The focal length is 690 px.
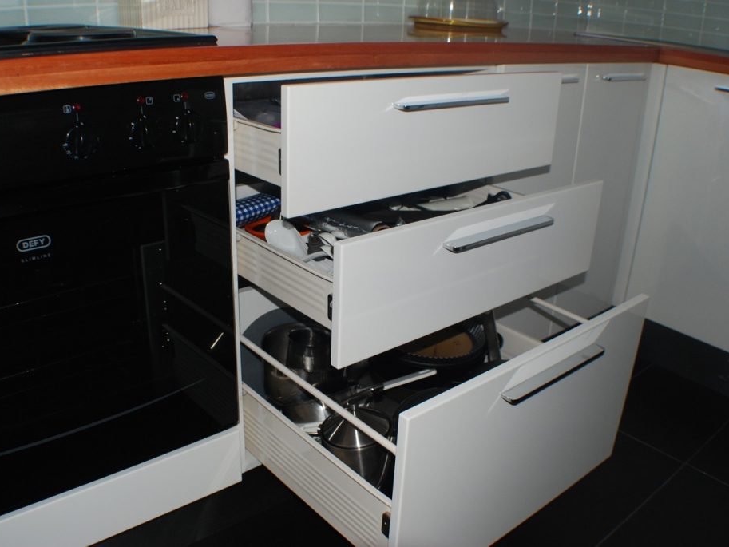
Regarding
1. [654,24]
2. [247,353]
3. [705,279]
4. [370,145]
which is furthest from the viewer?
[654,24]

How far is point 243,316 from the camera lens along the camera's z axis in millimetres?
1465

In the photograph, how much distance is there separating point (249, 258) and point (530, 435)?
538 millimetres

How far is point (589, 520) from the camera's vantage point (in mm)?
1317

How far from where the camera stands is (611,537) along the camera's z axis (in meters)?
1.28

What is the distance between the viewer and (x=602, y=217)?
1.77m

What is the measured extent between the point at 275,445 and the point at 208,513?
8.7 inches

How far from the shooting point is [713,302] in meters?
1.71

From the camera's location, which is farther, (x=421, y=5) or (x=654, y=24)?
(x=654, y=24)

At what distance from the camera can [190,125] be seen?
3.02 feet

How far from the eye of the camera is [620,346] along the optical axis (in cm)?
125

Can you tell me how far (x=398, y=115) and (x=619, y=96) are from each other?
2.74 ft

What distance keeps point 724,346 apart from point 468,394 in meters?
1.07

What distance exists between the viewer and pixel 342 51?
40.8 inches

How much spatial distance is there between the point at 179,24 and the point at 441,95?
502mm

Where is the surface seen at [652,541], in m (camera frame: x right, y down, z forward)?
(0.53, 0.49, 1.28)

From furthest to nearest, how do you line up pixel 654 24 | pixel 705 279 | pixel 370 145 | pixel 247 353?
1. pixel 654 24
2. pixel 705 279
3. pixel 247 353
4. pixel 370 145

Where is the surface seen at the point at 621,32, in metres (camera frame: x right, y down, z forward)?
(0.83, -0.78, 2.25)

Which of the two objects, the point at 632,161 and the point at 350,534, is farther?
the point at 632,161

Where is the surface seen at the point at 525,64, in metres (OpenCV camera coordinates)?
(0.31, -0.41, 1.35)

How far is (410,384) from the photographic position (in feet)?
4.16

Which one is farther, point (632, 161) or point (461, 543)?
point (632, 161)

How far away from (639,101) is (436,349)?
2.79ft
